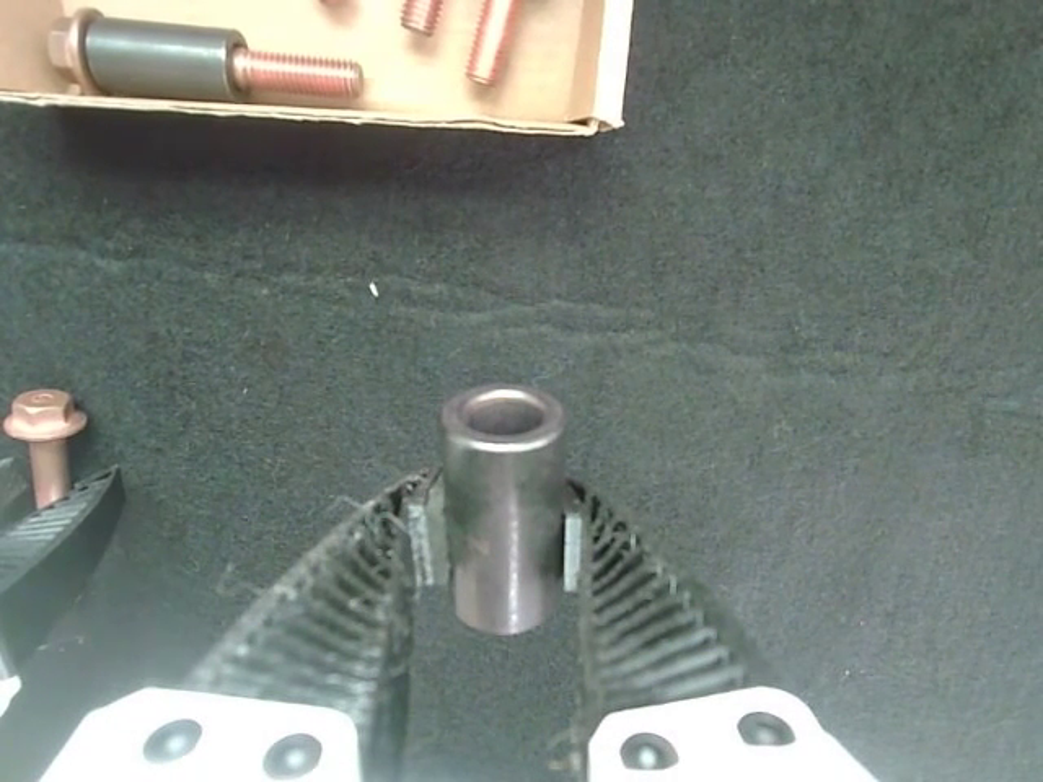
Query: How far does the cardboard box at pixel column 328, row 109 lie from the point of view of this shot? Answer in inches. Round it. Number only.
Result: 7
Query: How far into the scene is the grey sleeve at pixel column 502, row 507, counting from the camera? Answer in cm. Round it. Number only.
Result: 11
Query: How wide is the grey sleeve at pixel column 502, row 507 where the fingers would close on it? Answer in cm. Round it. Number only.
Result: 2
